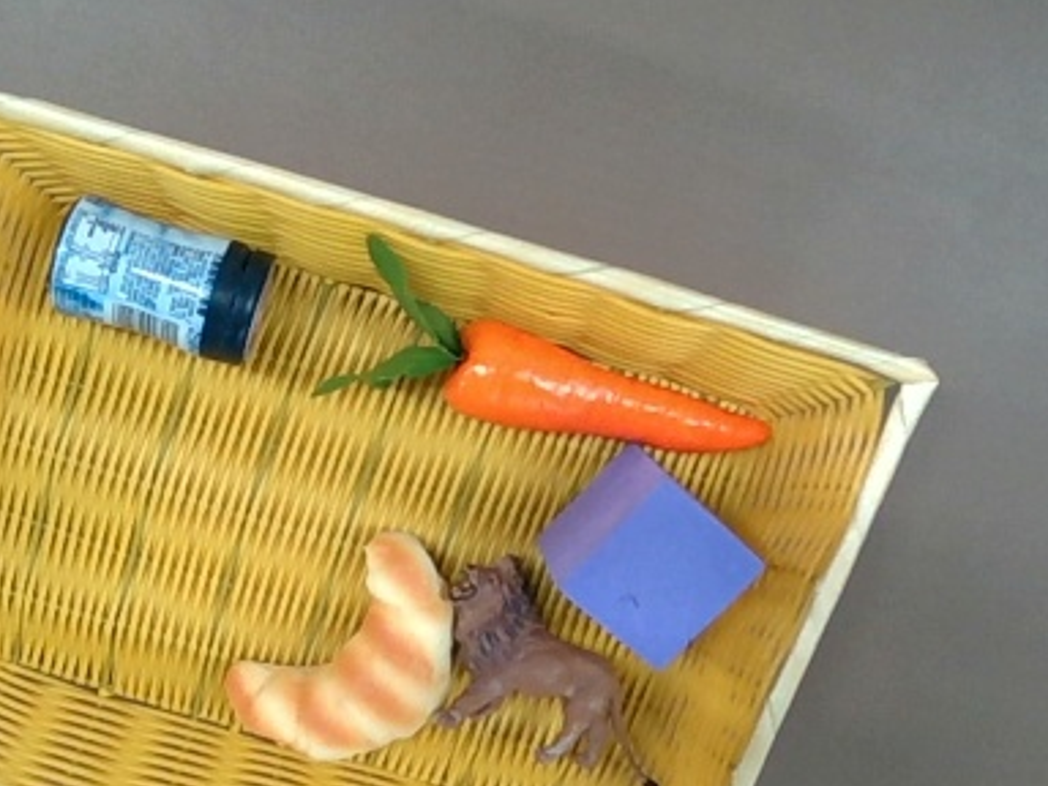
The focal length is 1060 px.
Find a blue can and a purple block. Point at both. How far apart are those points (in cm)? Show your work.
Blue can: at (176, 285), depth ≈ 40.0 cm
Purple block: at (642, 558), depth ≈ 42.4 cm
Difference in the image plane ≈ 20.9 cm
Depth difference = 42.4 − 40.0 = 2.4 cm
Distance = √(difference in the image plane² + depth difference²) = √(20.9² + 2.4²) = 21.0 cm
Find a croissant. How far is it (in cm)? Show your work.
Location: (350, 705)
Opposite edges: (278, 740), (444, 590)
Apparent span = √((444 − 278)² + (740 − 590)²) = 224 px
Actual span ≈ 10.1 cm
Depth = focal length × actual span / apparent span = 1060 × 10.1 / 224 = 47.8 cm
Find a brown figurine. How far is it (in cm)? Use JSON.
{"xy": [508, 650], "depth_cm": 46.5}
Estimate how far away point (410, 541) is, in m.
0.47
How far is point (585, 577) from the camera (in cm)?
42.7
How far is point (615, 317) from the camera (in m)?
0.41
